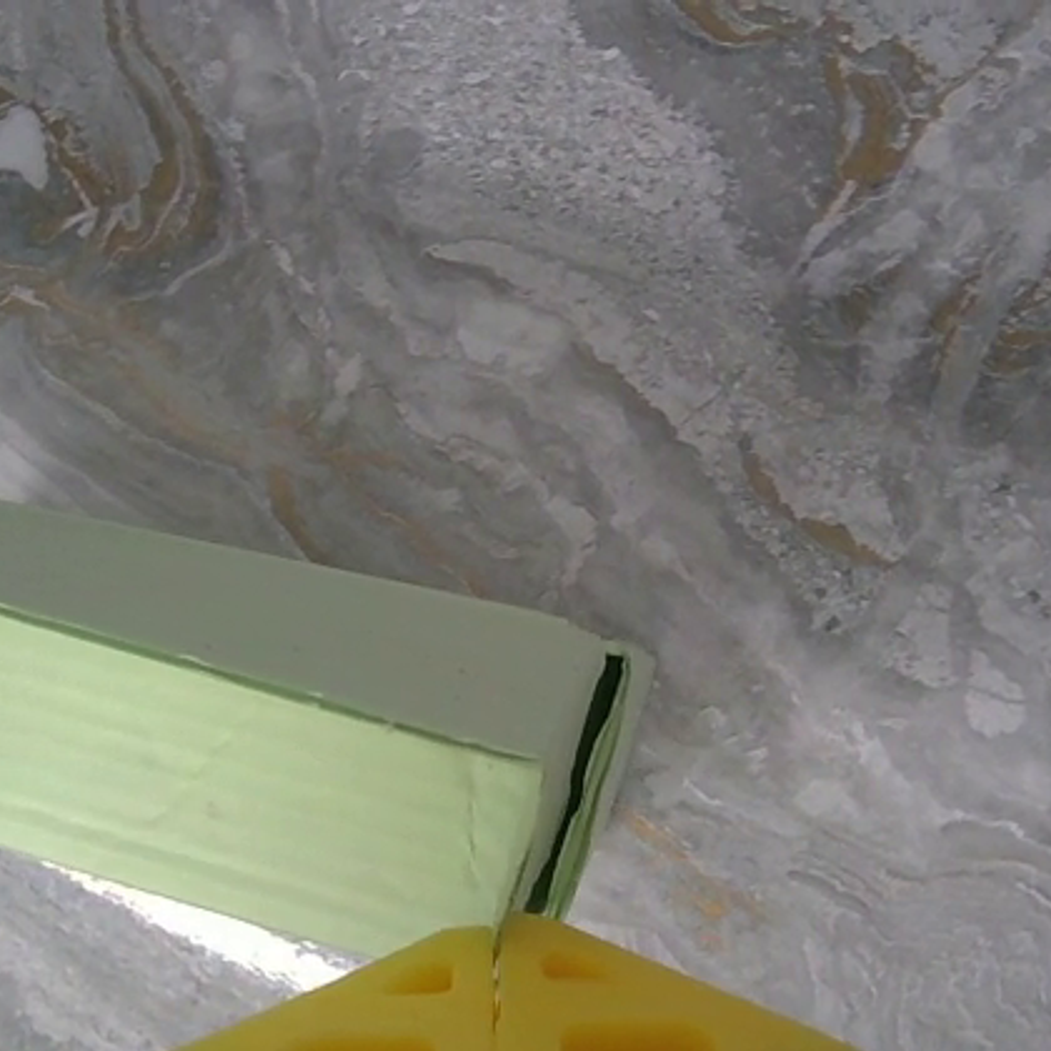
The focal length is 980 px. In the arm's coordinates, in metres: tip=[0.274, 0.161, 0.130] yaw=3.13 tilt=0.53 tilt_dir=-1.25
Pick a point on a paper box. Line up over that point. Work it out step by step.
Paper box: pixel (131, 726)
Going straight down, the gripper lands at: (595, 799)
Offset right in the picture ≈ -0.038 m
Offset up in the picture ≈ 0.024 m
Picture right, in the arm's axes = (cos(yaw), sin(yaw)) = (cos(3.13), sin(3.13)) = (-1.000, 0.012)
Picture up, in the arm's axes = (-sin(yaw), cos(yaw)) = (-0.012, -1.000)
Move = offset right × picture right + offset up × picture up = -0.038 × (-1.000, 0.012) + 0.024 × (-0.012, -1.000) = (0.038, -0.024) m
Goal = tip + move = (0.274, 0.161) + (0.038, -0.024) = (0.312, 0.137) m
Distance to move = √(0.038² + (-0.024)²) = 0.045 m
Lined up before the move (within 0.02 m)? 0.045 ≥ 0.02, so no
